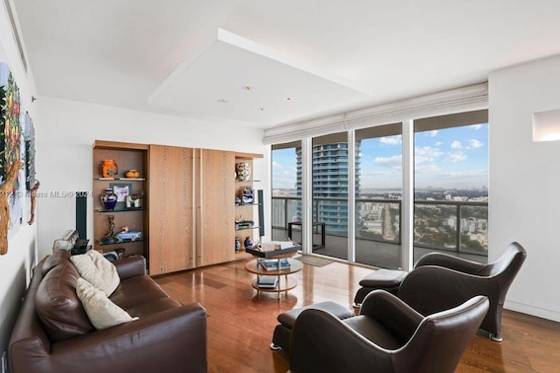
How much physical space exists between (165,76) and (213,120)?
2.04 metres

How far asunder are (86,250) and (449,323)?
3897 mm

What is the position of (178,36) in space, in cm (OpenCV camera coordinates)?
(-79, -117, 240)

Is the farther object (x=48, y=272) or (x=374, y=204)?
(x=374, y=204)

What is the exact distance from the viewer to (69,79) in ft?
11.1

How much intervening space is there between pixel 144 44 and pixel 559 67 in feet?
12.2

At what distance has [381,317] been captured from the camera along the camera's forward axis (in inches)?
77.8

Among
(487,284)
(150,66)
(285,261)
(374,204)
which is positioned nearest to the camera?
(487,284)

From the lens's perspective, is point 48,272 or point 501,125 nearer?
point 48,272

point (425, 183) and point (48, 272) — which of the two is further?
point (425, 183)

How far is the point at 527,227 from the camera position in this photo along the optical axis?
2.95 meters

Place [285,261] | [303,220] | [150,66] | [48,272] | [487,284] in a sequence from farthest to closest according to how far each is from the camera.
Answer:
[303,220], [285,261], [150,66], [487,284], [48,272]

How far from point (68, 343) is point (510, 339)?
318cm

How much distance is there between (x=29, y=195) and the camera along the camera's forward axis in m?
2.77

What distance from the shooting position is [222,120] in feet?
17.8

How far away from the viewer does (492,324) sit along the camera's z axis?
245 cm

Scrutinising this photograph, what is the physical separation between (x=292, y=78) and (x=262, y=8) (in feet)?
2.23

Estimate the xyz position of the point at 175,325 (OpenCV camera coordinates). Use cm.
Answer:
(-61, 81, 175)

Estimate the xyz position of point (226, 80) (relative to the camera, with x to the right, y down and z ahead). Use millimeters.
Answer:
(-462, -920, 2661)

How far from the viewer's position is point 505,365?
6.93 ft

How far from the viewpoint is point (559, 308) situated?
2.76 m

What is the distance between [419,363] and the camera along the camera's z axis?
4.27 ft

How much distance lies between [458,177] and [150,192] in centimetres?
418
